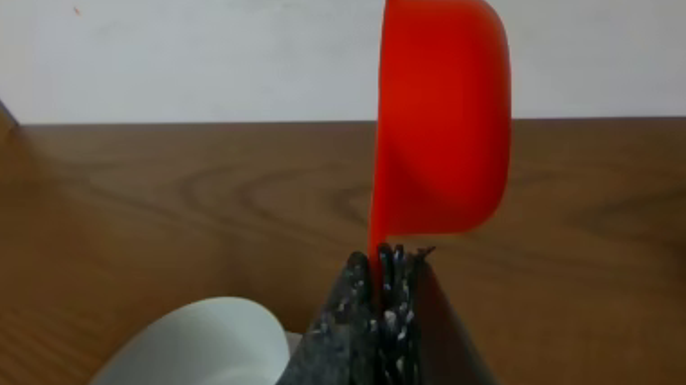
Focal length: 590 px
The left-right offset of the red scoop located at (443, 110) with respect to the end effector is 1.2 cm to the right.
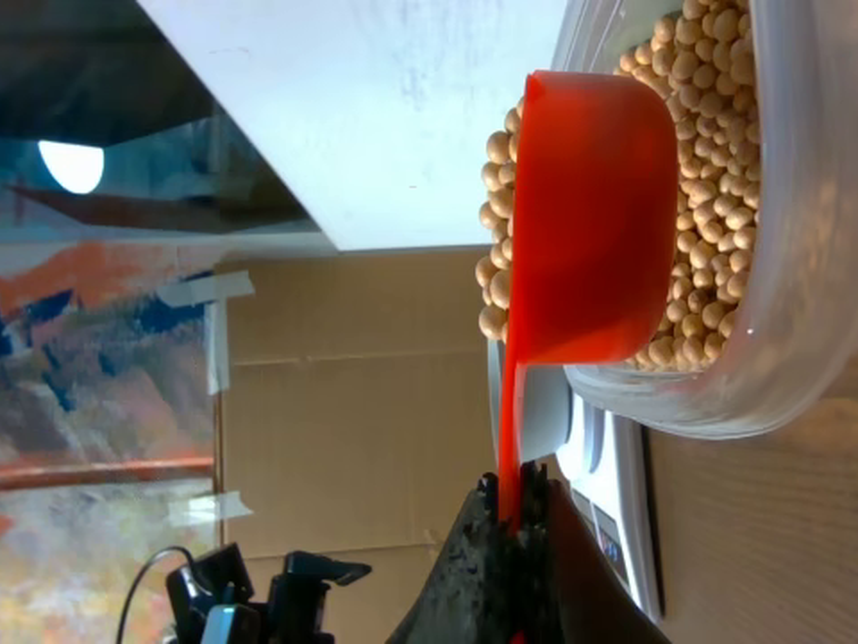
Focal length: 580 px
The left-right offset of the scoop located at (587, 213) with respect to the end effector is 1.5 cm to the right.
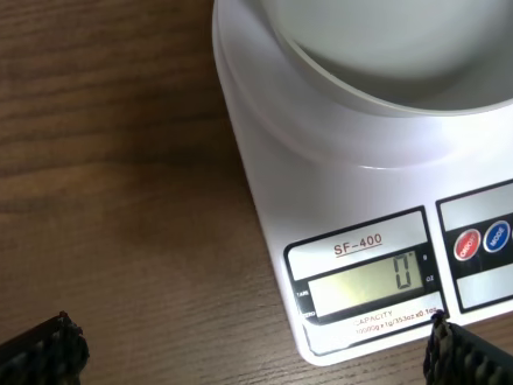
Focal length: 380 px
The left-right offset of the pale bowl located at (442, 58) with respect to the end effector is 7.8 cm to the right.
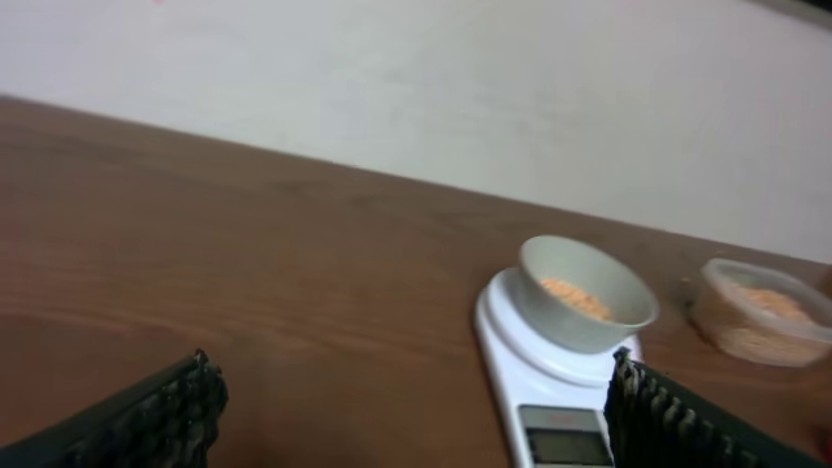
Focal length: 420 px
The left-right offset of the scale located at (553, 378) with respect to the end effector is 10.5 cm to the right.
